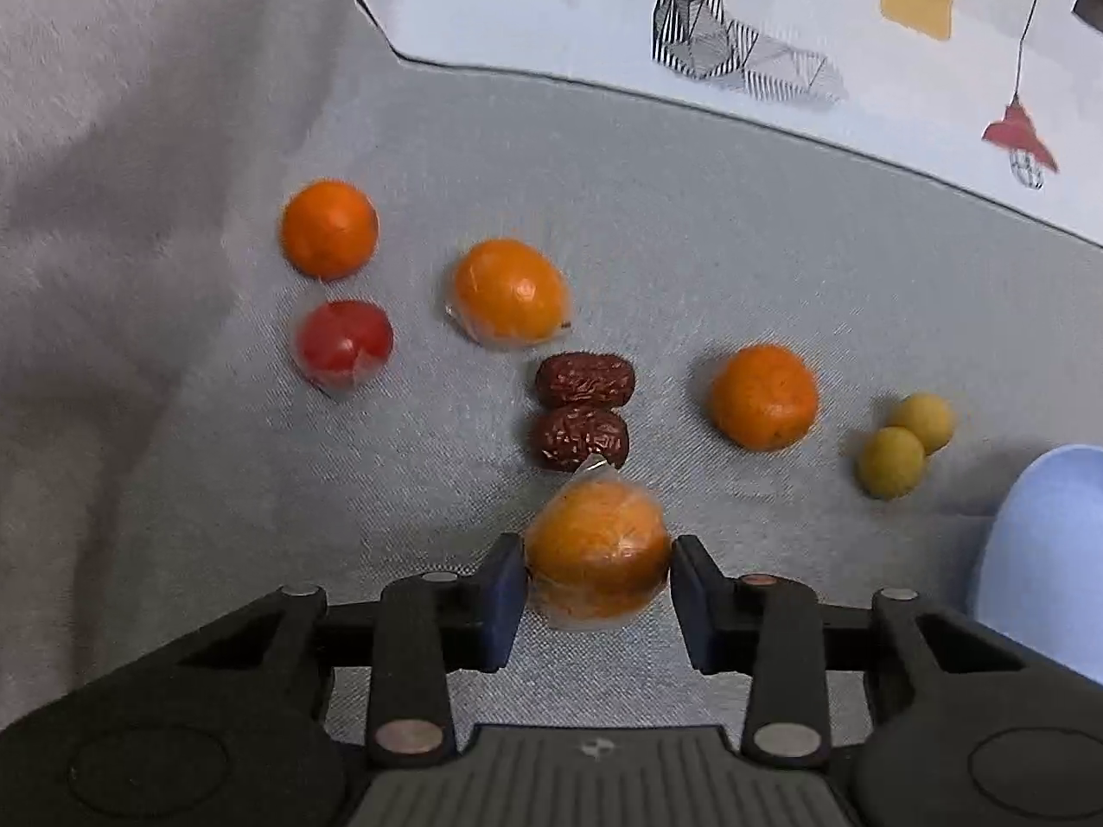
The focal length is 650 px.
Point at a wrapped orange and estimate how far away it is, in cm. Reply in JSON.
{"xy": [597, 555], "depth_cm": 14.3}
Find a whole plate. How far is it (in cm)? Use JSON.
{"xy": [1089, 576], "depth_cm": 23.8}
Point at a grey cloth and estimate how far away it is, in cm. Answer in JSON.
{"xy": [146, 464], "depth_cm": 17.8}
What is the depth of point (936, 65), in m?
0.360
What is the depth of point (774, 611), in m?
0.091
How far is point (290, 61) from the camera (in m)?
0.216
